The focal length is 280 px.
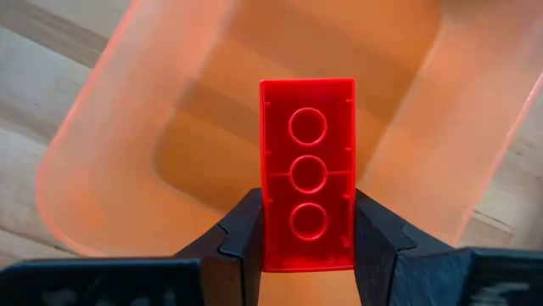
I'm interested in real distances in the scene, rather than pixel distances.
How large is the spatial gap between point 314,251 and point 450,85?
5.42 inches

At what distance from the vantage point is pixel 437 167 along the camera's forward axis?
16.9 centimetres

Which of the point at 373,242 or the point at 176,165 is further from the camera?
the point at 176,165

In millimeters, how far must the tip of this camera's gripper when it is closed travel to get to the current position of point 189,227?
73

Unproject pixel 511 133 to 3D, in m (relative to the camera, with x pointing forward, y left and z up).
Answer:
(0.176, -0.151, 0.014)

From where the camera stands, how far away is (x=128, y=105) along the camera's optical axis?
0.140 m

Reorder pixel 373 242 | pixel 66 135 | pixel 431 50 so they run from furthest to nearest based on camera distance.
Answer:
pixel 431 50
pixel 66 135
pixel 373 242

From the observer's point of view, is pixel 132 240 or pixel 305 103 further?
pixel 132 240

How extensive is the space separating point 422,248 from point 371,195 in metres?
0.104

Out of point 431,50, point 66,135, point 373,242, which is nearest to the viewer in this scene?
point 373,242

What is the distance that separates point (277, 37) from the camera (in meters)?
0.147

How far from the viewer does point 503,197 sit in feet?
0.586

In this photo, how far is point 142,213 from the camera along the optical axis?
5.68 inches

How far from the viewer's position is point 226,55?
0.145 metres

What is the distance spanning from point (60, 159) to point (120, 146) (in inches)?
1.15

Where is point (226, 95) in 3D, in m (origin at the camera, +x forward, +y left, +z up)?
(0.146, 0.027, 0.031)

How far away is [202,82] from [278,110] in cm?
6.9

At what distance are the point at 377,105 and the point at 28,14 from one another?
18.3 centimetres

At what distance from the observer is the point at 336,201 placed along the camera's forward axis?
0.093 m

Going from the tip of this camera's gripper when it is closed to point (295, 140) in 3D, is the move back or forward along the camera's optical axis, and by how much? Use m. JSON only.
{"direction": "back", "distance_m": 0.018}

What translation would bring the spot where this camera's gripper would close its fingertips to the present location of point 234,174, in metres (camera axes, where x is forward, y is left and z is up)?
(0.041, 0.034, 0.007)

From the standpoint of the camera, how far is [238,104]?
0.485 feet

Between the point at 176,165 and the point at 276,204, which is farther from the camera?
the point at 176,165

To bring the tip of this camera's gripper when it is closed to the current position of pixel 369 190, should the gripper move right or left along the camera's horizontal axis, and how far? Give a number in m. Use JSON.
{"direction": "right", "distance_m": 0.044}

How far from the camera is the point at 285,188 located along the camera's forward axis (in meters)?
0.093

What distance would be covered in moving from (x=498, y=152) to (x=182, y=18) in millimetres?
206

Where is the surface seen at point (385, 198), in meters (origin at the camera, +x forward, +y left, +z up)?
(0.165, -0.065, -0.027)
